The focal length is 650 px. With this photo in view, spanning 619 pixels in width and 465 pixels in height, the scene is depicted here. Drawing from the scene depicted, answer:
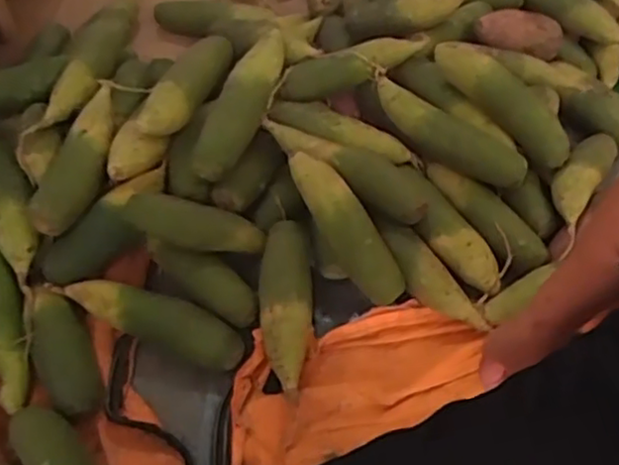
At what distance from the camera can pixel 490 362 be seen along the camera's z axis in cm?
59.6

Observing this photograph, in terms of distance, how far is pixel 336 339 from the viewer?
780 millimetres

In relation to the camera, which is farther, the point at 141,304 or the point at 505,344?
the point at 141,304

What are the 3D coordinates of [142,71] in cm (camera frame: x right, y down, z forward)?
(-24.0, -23.5, 99.4)

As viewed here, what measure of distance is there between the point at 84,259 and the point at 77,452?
217 mm

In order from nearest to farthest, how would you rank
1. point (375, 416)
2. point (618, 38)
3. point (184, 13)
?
point (375, 416) → point (618, 38) → point (184, 13)

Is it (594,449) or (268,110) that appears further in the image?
(268,110)

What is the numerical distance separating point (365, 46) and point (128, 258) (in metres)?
0.410

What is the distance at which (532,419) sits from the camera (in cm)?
34.6

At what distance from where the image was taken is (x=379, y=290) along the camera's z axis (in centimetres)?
76.5

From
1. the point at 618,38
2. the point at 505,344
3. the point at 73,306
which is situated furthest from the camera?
the point at 618,38

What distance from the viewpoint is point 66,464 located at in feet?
2.227

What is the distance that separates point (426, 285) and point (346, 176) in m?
0.165

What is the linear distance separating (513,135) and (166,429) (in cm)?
54.9

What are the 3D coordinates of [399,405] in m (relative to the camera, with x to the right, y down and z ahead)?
(0.101, 0.191, 0.723)

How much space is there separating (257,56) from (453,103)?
0.259 meters

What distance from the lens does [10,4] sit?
113.9 cm

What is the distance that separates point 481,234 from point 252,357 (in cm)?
30.9

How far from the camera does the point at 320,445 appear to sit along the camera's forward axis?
71.2cm

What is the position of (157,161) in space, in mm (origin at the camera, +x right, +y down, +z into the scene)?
(-187, -90, 858)

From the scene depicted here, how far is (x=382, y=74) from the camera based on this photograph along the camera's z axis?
2.867 ft

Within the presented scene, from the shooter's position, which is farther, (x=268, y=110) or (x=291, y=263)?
(x=268, y=110)

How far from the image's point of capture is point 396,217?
80.0cm
